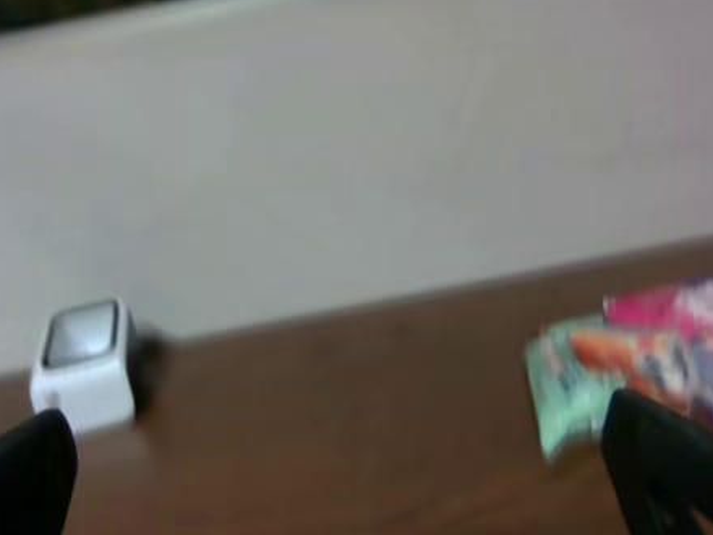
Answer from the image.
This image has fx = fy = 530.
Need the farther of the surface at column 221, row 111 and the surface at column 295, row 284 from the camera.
the surface at column 295, row 284
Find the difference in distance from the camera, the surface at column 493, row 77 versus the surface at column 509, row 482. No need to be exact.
212 mm
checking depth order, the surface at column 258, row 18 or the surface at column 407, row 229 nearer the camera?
the surface at column 258, row 18
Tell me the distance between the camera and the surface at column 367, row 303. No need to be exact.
650 mm
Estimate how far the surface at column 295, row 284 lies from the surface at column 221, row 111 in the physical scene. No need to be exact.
215 mm
